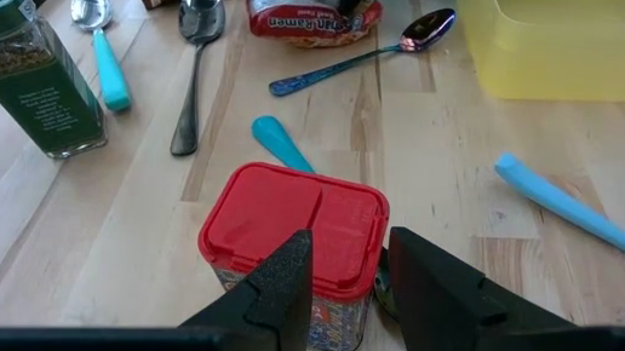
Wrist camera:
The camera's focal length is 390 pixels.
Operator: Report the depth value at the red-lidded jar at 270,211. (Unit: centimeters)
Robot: around 14.7 centimetres
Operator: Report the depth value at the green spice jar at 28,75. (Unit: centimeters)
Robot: around 22.8 centimetres
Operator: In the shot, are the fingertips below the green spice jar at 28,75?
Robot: yes
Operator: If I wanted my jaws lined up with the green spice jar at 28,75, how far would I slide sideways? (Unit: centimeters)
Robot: 18.0 centimetres to the left
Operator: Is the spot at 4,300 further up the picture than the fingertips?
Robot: no
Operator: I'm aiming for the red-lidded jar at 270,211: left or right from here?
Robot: left
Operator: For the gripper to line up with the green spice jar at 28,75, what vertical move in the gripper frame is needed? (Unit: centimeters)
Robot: 3.3 centimetres up
